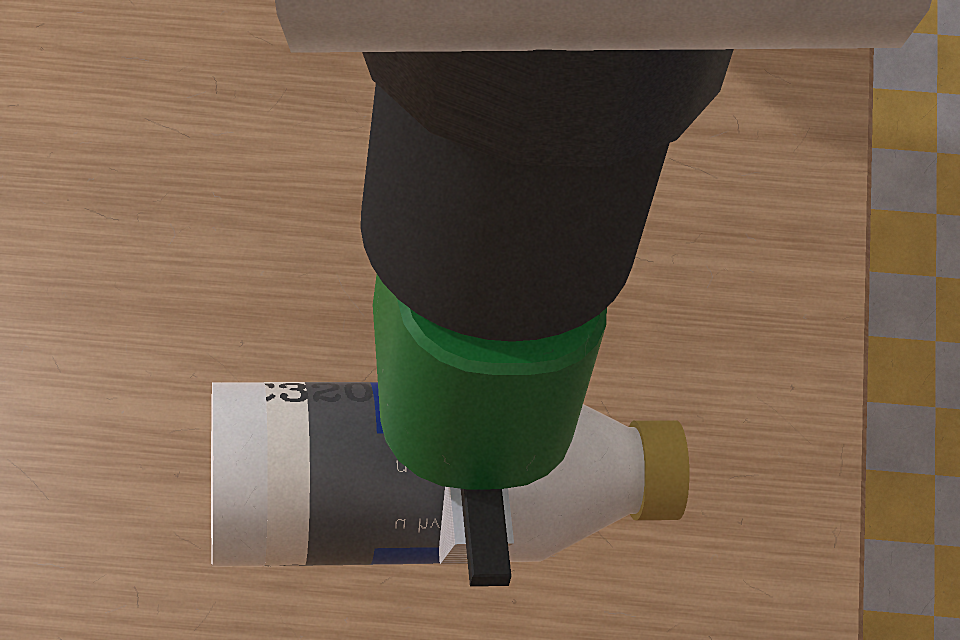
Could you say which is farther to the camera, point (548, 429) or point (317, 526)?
point (317, 526)

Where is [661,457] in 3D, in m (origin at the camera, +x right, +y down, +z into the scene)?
(0.053, 0.040, 0.563)

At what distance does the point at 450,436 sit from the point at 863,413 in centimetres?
26.6

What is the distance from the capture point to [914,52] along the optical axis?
5.265 feet

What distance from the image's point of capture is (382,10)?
344 millimetres

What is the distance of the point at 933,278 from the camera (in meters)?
1.53

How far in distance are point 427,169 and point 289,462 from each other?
0.14 m

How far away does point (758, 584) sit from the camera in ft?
2.22

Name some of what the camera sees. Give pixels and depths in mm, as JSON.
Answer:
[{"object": "bottle", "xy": [371, 509], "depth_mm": 538}]

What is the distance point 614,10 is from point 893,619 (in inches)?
45.81

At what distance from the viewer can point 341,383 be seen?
559 millimetres

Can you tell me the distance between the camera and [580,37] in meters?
0.36

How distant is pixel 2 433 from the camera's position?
700 millimetres

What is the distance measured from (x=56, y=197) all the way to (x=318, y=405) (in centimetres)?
23.2

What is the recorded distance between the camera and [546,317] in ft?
1.48

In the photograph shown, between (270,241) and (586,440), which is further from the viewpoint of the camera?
(270,241)

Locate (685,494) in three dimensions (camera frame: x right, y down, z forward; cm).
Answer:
(6.0, 5.1, 56.4)

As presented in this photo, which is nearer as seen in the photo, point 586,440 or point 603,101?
point 603,101
